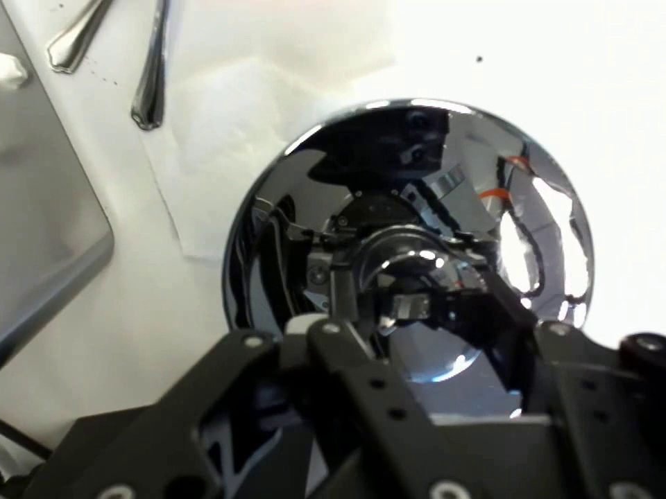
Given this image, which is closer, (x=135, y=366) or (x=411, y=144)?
(x=411, y=144)

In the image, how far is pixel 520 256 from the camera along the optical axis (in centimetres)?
19.9

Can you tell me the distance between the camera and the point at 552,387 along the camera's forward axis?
0.10 metres

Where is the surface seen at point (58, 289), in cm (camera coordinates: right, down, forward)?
(-15.8, 2.3, 28.9)

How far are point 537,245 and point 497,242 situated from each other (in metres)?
0.01

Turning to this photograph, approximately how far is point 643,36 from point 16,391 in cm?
52.4

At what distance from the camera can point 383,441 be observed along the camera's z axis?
3.13 inches

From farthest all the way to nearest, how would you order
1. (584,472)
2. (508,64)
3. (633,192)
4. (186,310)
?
(186,310) > (633,192) > (508,64) > (584,472)

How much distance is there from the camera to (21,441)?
456 mm

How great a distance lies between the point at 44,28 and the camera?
29.9cm

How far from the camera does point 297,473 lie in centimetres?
31.8

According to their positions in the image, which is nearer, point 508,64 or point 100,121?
point 508,64

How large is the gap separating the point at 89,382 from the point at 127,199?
17.9 cm

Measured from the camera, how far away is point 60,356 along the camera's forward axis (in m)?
0.41

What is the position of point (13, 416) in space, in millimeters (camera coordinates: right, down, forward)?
(-288, 151, 450)

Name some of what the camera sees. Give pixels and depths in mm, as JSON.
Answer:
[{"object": "lid", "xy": [497, 215], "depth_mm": 197}]

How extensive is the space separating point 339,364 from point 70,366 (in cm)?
39.0

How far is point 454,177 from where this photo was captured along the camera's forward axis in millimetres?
197
